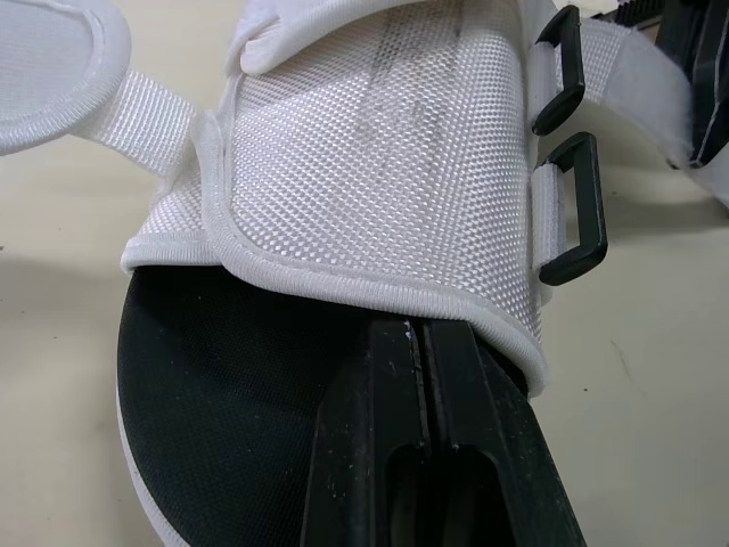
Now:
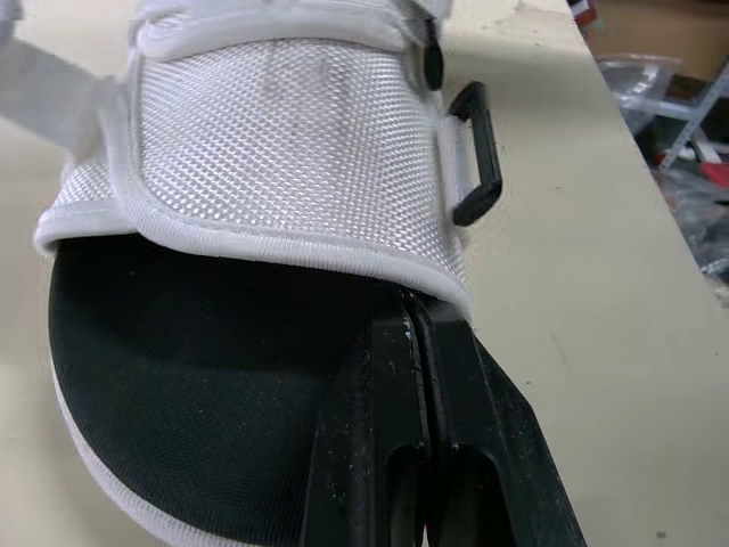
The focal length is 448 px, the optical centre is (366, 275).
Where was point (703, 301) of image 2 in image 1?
out of view
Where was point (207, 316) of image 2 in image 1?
moved
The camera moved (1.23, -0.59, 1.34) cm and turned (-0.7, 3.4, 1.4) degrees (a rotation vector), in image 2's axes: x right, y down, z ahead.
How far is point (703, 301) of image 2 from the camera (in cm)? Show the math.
Same point in image 1: out of view, so can't triangulate
Depth ≈ 14.2 cm
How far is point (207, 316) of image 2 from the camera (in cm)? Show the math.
Same point in image 1: it moved, so can't triangulate
Depth ≈ 9.4 cm
